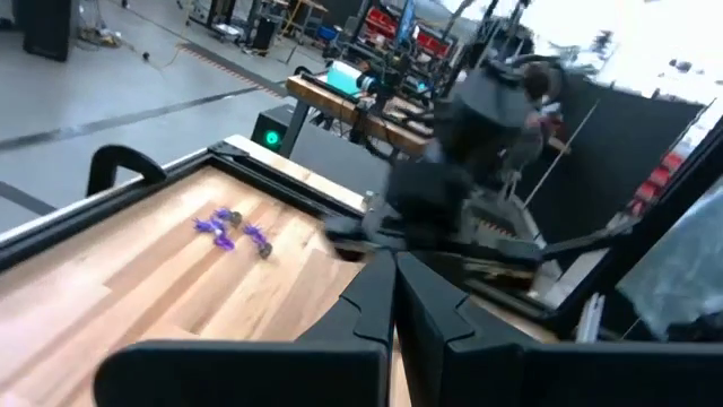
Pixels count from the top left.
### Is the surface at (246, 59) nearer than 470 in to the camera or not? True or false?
True

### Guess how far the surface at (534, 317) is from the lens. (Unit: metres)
0.685 m from the camera.

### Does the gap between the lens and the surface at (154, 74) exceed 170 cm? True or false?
True

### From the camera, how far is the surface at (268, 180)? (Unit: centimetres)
Approximately 68.5 cm.

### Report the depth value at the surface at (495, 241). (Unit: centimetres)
Its depth is about 28.7 cm.

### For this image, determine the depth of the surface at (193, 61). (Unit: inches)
The surface at (193, 61) sits about 160.9 in away.

